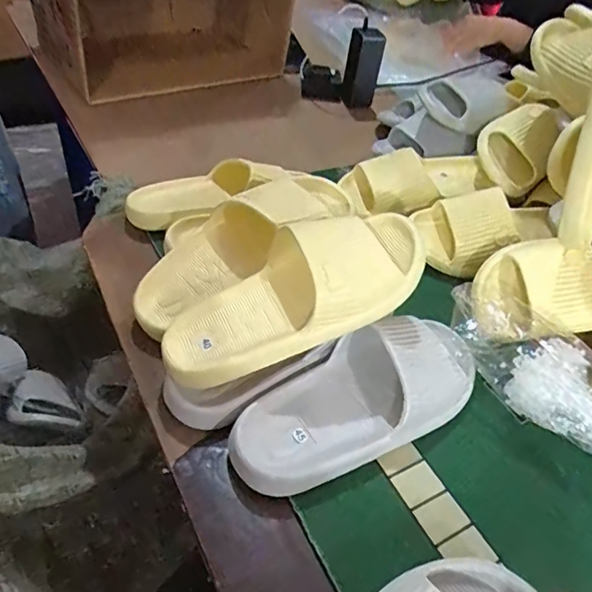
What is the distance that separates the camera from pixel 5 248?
81.5 centimetres

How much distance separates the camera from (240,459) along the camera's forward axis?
0.396m

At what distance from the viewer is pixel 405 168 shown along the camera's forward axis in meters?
0.680

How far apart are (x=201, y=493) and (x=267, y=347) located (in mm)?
129

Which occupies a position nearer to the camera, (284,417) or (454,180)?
(284,417)

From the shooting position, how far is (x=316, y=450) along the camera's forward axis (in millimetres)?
417

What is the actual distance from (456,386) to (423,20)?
4.479 ft

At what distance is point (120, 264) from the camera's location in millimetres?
569

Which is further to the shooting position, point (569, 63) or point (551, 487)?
point (569, 63)

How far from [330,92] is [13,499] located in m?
0.858

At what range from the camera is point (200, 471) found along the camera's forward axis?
0.421 metres

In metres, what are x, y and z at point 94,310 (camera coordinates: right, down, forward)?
(-0.340, 0.025, 0.856)

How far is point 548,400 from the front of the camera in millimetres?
445

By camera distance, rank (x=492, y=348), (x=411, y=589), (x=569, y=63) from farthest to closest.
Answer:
1. (x=569, y=63)
2. (x=492, y=348)
3. (x=411, y=589)

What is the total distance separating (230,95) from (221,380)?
0.768 metres

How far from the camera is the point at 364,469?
425mm

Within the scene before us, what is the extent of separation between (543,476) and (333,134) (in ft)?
2.291

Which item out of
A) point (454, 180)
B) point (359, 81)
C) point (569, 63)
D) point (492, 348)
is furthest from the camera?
point (359, 81)

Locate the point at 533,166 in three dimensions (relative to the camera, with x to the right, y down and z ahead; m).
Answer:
(0.330, -0.180, 0.707)

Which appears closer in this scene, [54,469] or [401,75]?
[54,469]

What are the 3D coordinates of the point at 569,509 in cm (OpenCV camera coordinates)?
(23.4, 18.3, 43.6)

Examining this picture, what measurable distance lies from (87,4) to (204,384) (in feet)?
2.375

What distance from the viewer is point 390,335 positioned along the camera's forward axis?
457 mm
